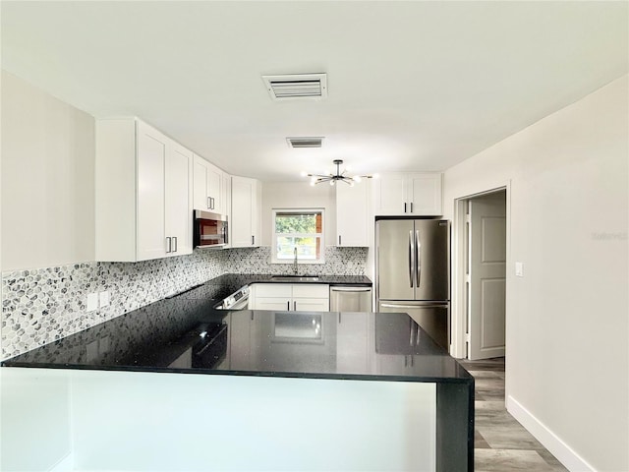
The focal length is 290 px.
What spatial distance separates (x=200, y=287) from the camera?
11.6 ft

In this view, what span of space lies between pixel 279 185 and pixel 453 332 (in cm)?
320

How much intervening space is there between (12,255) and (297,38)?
173cm

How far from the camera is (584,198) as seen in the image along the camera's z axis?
1.79 m

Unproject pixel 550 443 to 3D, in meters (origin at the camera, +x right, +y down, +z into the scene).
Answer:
(1.67, 1.47, 2.06)

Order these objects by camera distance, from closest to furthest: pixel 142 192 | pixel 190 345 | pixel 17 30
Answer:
pixel 17 30, pixel 190 345, pixel 142 192

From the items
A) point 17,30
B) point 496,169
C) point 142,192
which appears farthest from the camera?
point 496,169

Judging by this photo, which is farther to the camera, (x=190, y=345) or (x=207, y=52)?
(x=190, y=345)

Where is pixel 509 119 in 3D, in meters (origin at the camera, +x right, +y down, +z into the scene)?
(1.41, -0.84, 2.11)

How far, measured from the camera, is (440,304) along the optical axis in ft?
12.1

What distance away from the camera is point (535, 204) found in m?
2.21

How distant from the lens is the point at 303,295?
400 centimetres

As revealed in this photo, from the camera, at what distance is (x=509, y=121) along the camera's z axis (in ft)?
7.04

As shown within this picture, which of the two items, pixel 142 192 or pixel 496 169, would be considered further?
pixel 496 169

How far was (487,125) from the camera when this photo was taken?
2.22 meters

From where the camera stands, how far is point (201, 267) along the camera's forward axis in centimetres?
380

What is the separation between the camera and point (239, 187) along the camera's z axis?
13.4ft

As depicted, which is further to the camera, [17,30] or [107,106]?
[107,106]

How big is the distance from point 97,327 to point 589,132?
132 inches

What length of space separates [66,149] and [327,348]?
6.47 ft

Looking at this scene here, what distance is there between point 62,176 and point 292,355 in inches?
68.2

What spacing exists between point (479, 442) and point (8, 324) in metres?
3.03

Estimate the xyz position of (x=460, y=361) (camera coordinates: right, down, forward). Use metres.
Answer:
(1.79, 1.54, 3.59)
